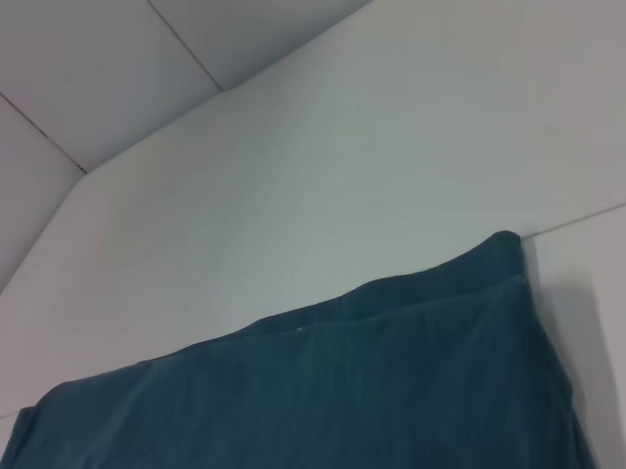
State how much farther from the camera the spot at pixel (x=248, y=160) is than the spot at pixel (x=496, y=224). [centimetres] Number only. 33.9
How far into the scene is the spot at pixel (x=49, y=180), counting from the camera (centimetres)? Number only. 114.4
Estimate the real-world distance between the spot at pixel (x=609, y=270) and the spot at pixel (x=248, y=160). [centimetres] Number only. 49.0
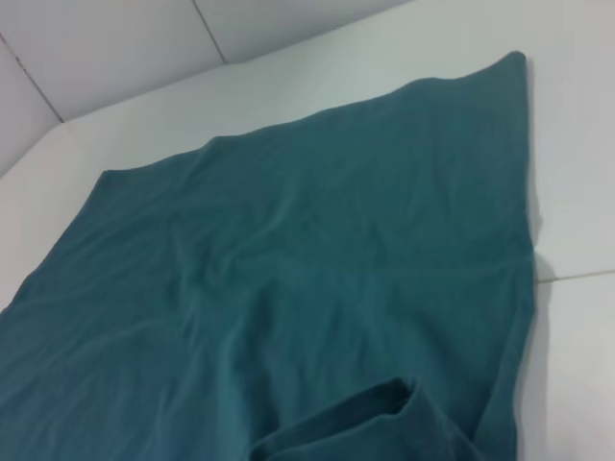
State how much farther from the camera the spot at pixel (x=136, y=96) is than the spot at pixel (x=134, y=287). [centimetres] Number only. 50.0
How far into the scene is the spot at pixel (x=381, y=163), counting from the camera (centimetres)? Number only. 50.8
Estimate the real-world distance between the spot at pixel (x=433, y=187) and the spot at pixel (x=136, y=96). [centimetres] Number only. 72.9
